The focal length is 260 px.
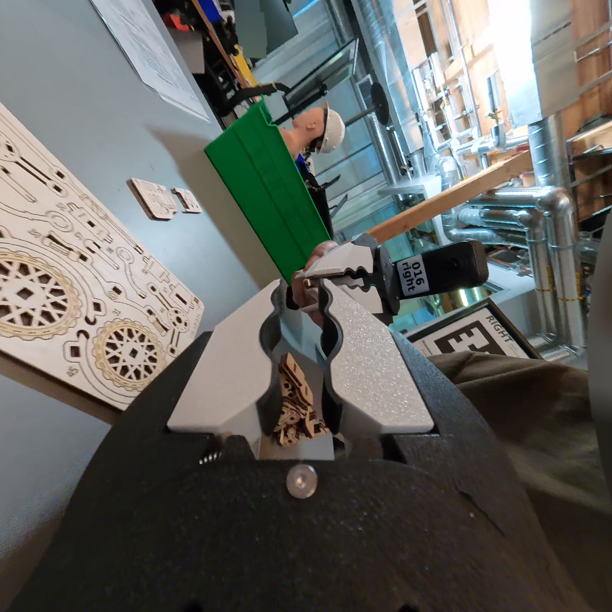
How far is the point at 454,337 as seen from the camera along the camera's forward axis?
81.2 centimetres

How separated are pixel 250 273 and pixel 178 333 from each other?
16.7cm

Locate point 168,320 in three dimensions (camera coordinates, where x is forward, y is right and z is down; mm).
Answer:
(143, -77, 8)

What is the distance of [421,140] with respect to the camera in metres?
4.564

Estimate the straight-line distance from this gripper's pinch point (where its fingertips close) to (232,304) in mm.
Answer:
102

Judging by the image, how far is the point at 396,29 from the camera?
11.608 ft

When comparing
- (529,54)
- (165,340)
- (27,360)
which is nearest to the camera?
(27,360)

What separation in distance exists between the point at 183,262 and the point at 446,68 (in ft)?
17.335

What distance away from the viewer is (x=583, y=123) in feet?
7.797

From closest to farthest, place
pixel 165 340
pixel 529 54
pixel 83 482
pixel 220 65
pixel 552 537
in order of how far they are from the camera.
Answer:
pixel 83 482 < pixel 165 340 < pixel 552 537 < pixel 529 54 < pixel 220 65

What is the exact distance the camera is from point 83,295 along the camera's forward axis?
0.343 ft

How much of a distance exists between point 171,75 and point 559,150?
2956mm

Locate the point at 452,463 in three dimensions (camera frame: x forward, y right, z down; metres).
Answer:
(0.057, 0.032, 0.035)

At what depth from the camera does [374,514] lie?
0.150ft

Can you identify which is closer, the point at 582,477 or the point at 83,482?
the point at 83,482

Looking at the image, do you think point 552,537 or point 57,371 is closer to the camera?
point 57,371

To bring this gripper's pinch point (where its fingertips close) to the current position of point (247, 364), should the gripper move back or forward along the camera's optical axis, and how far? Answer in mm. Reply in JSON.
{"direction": "back", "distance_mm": 72}

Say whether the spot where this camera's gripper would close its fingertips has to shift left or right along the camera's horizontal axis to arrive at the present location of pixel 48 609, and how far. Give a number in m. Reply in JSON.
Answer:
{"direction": "left", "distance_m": 0.038}

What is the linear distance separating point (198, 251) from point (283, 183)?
0.690 feet

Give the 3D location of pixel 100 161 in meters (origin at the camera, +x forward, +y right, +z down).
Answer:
(0.153, -0.122, -0.086)

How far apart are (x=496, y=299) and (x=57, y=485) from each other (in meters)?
3.619

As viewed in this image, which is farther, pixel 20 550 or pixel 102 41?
pixel 102 41

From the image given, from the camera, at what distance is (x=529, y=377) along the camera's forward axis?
0.323 meters

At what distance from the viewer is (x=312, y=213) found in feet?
1.280

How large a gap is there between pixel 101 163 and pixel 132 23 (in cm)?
30.4

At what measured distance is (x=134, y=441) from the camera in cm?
6.0

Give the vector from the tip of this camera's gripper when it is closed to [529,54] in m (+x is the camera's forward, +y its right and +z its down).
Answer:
(1.658, 1.575, -1.756)
